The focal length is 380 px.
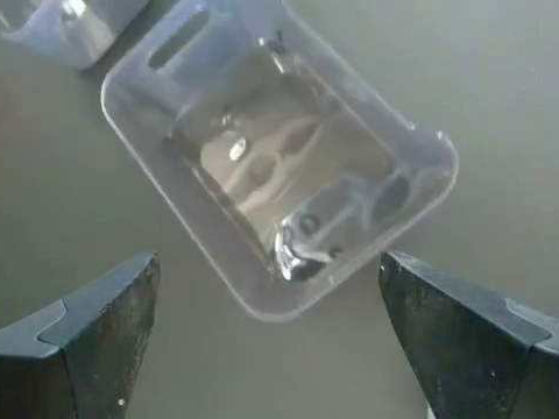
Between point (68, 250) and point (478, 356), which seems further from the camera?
point (68, 250)

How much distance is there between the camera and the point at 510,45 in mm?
302

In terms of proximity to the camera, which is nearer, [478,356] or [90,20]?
[478,356]

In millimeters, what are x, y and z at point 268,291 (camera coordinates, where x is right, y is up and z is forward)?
(-10, -66, 307)

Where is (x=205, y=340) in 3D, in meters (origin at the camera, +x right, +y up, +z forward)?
(-0.066, -0.116, 0.330)

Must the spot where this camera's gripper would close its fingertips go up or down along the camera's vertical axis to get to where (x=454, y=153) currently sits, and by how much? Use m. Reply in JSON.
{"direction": "up", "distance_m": 0.061}

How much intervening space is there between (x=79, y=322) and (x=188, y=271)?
286 mm

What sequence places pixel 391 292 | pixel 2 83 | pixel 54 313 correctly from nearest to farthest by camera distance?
pixel 54 313
pixel 391 292
pixel 2 83

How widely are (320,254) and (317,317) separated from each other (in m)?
0.051

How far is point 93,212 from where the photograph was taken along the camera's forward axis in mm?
359

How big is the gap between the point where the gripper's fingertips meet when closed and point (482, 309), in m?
0.052

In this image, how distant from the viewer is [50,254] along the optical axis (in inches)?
14.31

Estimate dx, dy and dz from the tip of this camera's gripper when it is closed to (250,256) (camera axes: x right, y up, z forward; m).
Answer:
(-0.024, -0.021, 0.206)

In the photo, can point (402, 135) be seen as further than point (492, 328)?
Yes

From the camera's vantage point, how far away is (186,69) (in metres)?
0.310

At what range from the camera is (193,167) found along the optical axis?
0.340m

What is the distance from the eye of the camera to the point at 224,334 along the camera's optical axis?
32.7 cm

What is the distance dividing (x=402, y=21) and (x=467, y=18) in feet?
0.157

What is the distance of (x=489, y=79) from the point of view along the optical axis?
0.302 metres

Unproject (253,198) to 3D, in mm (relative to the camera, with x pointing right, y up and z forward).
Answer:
(-24, 9, 327)

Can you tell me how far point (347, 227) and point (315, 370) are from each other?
11.8 centimetres

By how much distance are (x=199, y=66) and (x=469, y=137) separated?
0.222 meters

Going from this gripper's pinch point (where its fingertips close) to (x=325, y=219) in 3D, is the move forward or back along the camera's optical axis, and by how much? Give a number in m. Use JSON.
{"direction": "forward", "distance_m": 0.199}

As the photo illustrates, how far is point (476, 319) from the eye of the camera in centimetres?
7.3

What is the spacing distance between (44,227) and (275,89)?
272 mm

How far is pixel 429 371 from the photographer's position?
3.47 inches

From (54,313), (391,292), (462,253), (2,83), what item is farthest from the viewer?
(2,83)
